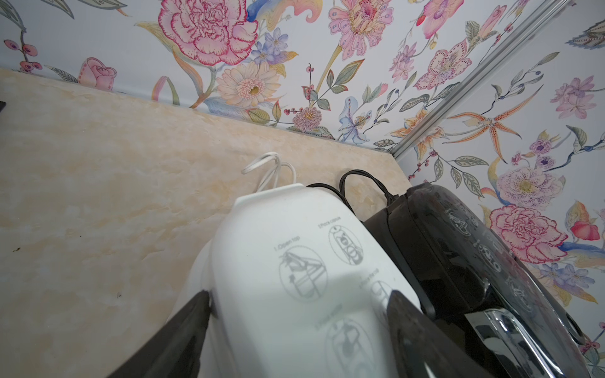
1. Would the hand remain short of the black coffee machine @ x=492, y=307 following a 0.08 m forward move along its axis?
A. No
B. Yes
A. No
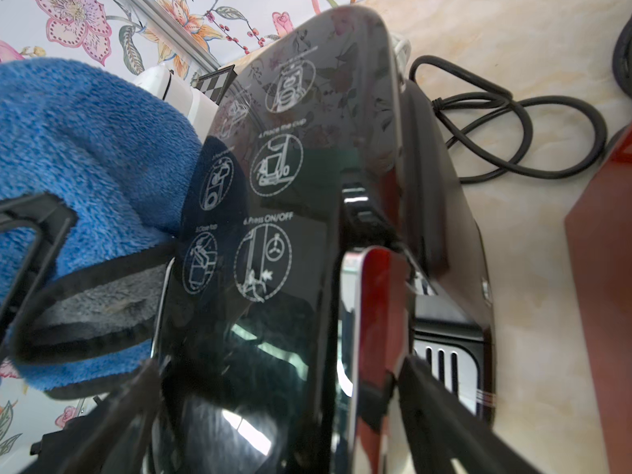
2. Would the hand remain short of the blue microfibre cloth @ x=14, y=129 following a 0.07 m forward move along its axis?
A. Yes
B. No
B. No
